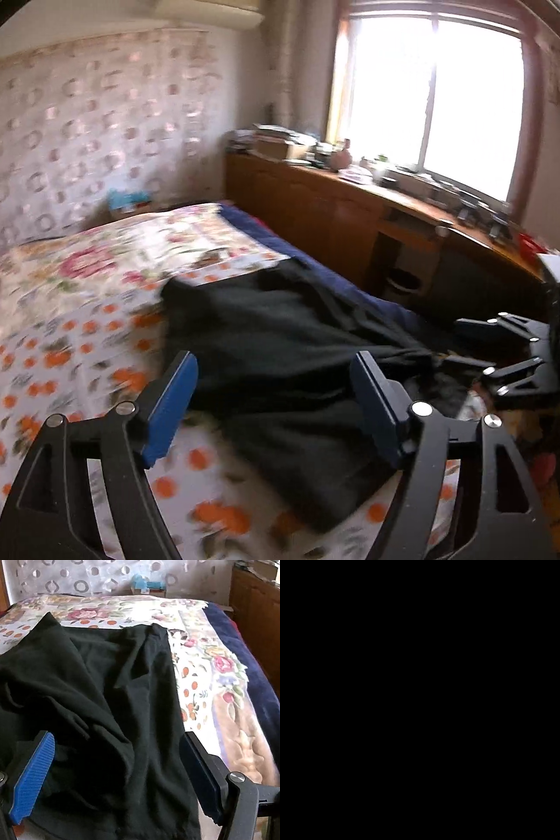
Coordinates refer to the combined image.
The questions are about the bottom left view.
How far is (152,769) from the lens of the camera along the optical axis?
18.0 centimetres

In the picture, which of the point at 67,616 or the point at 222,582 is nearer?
the point at 67,616

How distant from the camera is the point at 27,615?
111.6 centimetres

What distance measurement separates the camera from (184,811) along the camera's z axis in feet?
0.507

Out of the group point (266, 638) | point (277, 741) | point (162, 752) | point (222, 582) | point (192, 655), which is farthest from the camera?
point (222, 582)

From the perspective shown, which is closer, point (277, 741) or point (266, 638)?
point (277, 741)

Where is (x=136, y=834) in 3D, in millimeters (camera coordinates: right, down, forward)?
(0, 103, 140)

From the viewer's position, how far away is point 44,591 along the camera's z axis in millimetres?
1873

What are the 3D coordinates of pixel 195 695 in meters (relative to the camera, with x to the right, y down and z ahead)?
(0.132, -0.009, 0.501)

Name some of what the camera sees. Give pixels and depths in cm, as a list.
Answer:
- floral blanket (219, 665): 77.6 cm

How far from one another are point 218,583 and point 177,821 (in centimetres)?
219.7

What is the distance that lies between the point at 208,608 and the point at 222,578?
33.56 inches

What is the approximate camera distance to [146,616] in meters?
1.159

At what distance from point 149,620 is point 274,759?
0.936 meters

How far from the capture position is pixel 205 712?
527mm

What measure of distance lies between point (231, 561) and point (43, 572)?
1.903 m

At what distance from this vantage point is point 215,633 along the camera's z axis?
102.0 centimetres

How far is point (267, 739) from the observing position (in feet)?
1.689
